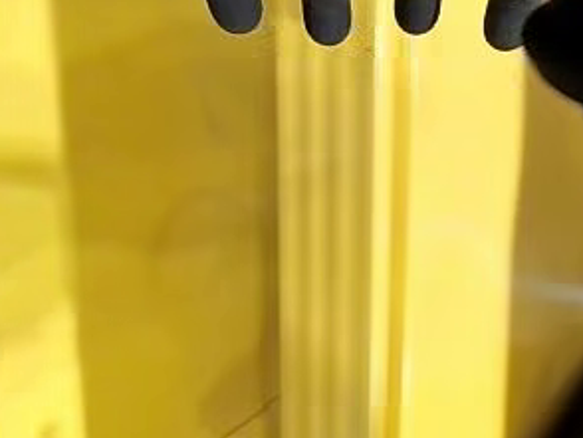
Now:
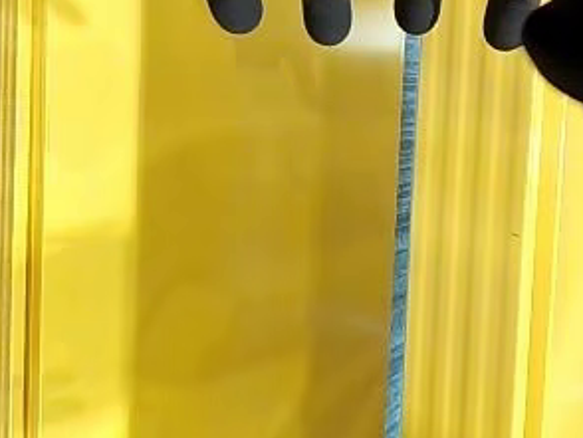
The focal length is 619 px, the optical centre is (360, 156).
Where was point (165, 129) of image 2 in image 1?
[80, 3]
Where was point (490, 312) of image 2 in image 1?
[345, 134]
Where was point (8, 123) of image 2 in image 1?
out of view
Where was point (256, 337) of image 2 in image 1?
[203, 217]
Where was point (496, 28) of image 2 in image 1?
on the gripper
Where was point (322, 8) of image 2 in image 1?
on the gripper
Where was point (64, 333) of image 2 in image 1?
out of view
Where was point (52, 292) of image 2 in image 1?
out of view
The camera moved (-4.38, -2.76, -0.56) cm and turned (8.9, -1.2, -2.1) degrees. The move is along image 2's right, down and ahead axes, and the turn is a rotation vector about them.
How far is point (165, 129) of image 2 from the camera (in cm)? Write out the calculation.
Match in image 1: (80, 3)
Lens distortion: small
Corrected for the turn = (80, 3) rotated by (-8.9, 1.2, 2.1) degrees = (107, 93)
Parallax in x = 107 - 165 = -58 px
Pixels from centre = 107 - 360 = -253 px
Depth = (focal length * move right - pixels from centre * move ahead) / parallax = (619 * (-4.38) - (-253) * (-0.56)) / (-58) = (-2711.22 - 141.68) / (-58) = -2852.9 / (-58) = 49.2 cm
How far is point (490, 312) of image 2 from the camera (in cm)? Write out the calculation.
Match in image 1: (345, 134)
Lens distortion: small
Corrected for the turn = (345, 134) rotated by (-8.9, 1.2, 2.1) degrees = (357, 230)
Parallax in x = 357 - 490 = -133 px
Pixels from centre = 357 - 360 = -3 px
Depth = (focal length * move right - pixels from centre * move ahead) / parallax = (619 * (-4.38) - (-3) * (-0.56)) / (-133) = (-2711.22 - 1.68) / (-133) = -2712.9 / (-133) = 20.4 cm
